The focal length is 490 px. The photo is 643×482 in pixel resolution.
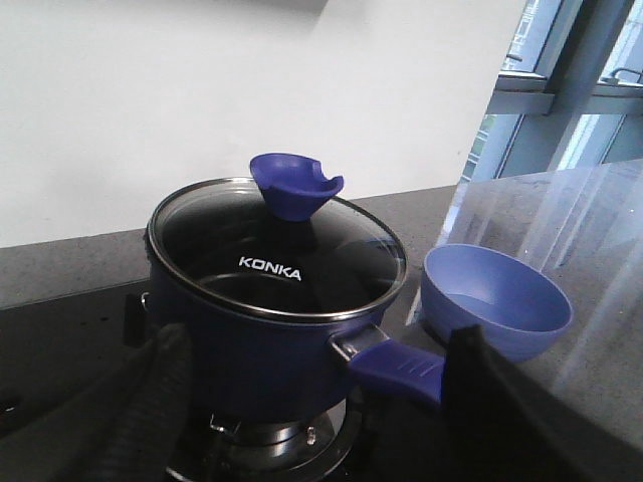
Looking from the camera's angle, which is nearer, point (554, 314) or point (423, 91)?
point (554, 314)

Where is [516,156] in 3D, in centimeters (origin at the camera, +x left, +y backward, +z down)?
(-69.5, -177.7, -23.2)

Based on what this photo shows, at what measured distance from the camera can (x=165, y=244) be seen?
11.42 inches

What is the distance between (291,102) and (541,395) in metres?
0.56

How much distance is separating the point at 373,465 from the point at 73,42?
0.42m

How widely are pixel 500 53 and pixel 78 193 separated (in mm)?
661

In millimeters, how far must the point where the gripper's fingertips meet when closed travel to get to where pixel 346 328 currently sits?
162

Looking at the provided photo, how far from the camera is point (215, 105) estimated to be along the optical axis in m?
0.55

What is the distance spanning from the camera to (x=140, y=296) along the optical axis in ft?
1.22

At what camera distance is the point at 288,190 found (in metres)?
0.28

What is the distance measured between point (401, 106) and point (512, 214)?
28.6cm

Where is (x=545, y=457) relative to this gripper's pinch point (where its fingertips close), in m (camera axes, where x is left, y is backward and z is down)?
(-0.032, 0.046, 0.000)

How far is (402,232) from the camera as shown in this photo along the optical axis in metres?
0.70

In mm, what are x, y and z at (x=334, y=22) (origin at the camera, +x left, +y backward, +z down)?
(-14, -592, -236)

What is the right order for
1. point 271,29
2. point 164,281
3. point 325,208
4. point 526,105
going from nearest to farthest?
point 164,281 → point 325,208 → point 271,29 → point 526,105

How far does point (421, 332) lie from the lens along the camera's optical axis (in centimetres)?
50.9

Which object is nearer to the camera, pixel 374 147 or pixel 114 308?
pixel 114 308

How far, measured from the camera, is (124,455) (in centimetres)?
7.6

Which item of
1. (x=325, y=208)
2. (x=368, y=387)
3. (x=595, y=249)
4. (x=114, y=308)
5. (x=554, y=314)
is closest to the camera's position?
(x=368, y=387)

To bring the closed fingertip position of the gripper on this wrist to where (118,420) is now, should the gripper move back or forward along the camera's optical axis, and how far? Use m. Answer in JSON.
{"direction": "back", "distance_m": 0.043}

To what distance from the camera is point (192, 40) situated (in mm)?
498

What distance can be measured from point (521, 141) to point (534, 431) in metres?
1.84

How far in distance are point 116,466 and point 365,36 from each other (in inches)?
24.54

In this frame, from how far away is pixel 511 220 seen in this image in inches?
32.51

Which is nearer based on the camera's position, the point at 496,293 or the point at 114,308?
the point at 114,308

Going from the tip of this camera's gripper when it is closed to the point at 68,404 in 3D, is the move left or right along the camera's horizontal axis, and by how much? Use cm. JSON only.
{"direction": "left", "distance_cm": 3.9}

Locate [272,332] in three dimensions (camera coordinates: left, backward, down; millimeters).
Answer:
(26, -260, 59)
